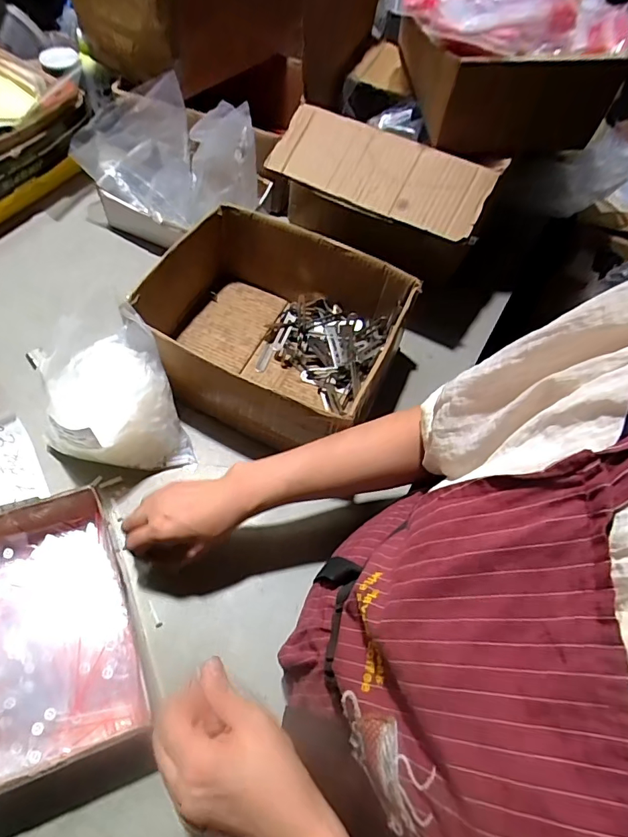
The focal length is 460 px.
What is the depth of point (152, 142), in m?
0.655
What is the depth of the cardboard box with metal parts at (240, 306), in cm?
63.4
